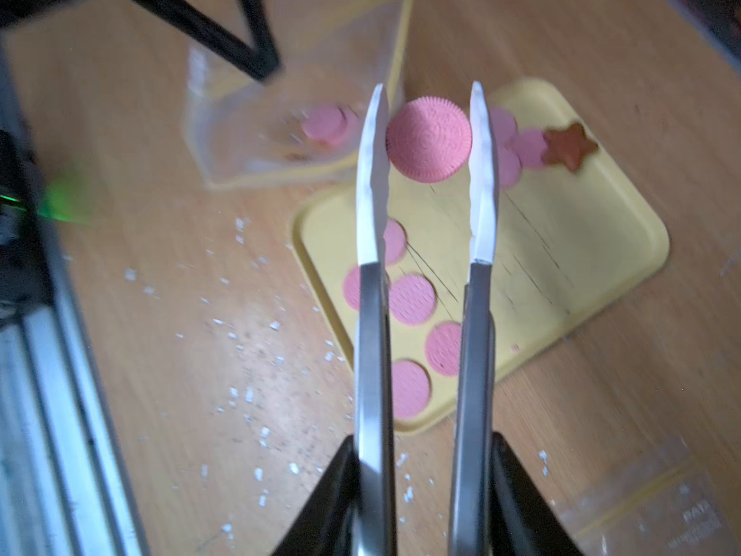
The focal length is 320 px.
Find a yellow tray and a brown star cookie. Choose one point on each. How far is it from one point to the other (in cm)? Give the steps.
Yellow tray: at (581, 233), depth ~ 30.2 cm
Brown star cookie: at (568, 146), depth ~ 30.9 cm
Gap across the image ~ 8.0 cm
Depth gap = 30.9 - 30.2 = 0.7 cm
Total distance = sqrt(gap across the image**2 + depth gap**2) = sqrt(8.0**2 + 0.7**2) = 8.0 cm
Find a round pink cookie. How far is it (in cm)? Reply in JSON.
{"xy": [411, 298], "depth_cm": 28.8}
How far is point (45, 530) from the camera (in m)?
0.251
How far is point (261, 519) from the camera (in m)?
0.251
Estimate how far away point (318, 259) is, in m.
0.299
